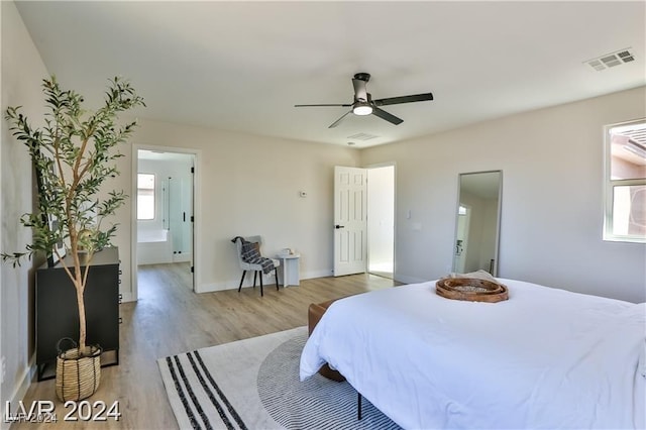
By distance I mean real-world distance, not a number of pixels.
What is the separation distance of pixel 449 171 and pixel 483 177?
1.80ft

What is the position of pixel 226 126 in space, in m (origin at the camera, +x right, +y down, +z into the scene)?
(-1.44, -1.32, 4.84)

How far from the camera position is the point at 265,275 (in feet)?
16.7

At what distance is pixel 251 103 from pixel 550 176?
3.63 m

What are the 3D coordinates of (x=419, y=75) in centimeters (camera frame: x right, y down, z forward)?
(89, -129, 299)

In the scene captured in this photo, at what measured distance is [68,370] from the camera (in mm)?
2100

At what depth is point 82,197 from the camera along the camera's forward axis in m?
2.25

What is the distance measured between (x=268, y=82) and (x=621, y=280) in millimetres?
4075

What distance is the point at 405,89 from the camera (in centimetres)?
331

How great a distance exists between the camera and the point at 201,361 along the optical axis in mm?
2678

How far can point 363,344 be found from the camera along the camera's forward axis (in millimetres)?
1768

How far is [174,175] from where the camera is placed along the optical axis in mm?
8141

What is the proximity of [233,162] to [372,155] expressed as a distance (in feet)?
8.93

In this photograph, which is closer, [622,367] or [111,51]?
[622,367]

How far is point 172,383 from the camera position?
2.33m

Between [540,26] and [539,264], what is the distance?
9.31 ft

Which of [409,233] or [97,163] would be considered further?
[409,233]

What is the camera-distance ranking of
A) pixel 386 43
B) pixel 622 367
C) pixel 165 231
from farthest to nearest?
1. pixel 165 231
2. pixel 386 43
3. pixel 622 367

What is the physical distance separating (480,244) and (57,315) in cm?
472

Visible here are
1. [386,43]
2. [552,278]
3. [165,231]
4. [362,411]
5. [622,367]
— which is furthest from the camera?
[165,231]

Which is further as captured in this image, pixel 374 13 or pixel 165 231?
pixel 165 231

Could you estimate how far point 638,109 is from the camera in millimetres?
3223

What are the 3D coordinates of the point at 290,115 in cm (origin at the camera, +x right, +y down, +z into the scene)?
(-43, -129, 423)
